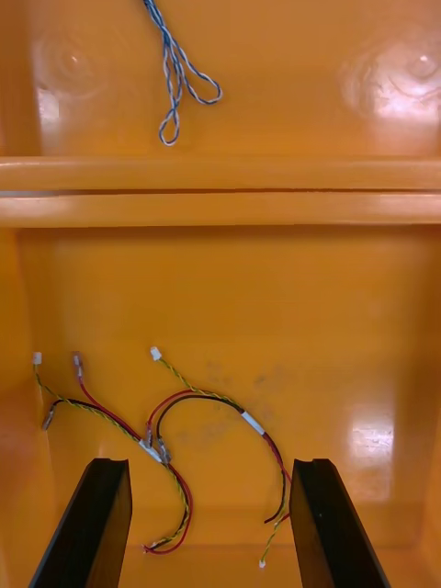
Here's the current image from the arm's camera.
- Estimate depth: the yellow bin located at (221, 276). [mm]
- 245 millimetres
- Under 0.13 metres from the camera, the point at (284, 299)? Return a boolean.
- false
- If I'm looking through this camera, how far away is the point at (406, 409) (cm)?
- 27.2 centimetres
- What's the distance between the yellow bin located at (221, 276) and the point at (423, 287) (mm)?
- 139 millimetres
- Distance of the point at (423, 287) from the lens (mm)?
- 249 millimetres
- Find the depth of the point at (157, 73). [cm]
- 21.2 centimetres
